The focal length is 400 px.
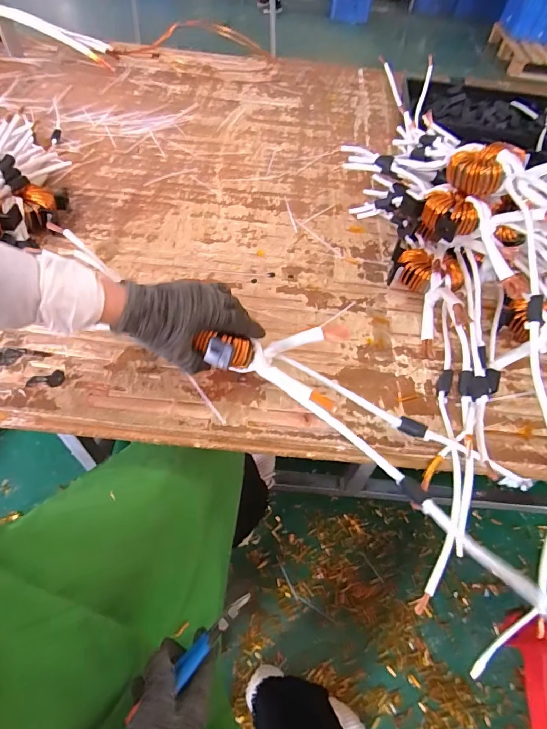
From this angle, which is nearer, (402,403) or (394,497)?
(402,403)

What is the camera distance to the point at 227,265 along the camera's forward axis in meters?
0.616

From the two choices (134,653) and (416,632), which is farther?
(416,632)

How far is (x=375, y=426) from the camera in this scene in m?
0.467

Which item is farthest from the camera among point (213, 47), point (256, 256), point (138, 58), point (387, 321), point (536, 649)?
point (213, 47)

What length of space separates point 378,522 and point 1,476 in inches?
41.42

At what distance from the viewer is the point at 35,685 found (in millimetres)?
346

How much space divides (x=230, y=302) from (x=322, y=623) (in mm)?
864

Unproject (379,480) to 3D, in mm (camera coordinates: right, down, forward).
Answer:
(267, 294, 1002)

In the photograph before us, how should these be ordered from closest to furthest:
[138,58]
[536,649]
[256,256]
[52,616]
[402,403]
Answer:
[52,616] < [402,403] < [256,256] < [536,649] < [138,58]

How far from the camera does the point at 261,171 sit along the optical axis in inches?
31.01

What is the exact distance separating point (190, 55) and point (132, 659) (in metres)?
1.374

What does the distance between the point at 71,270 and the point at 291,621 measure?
3.101 ft

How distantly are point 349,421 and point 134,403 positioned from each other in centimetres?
25.2

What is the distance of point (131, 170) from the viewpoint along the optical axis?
0.753 metres

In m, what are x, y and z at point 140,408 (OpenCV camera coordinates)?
(-0.154, 0.051, 0.459)

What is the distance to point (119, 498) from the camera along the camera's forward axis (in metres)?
0.470

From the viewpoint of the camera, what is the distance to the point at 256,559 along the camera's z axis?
102.4 centimetres

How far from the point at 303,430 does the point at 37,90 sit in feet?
3.475

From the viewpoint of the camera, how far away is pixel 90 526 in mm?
447

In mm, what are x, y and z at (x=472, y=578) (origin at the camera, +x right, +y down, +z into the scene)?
(518, 556, 1031)

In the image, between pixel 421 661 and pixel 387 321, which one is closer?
pixel 387 321

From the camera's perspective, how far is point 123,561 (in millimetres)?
460
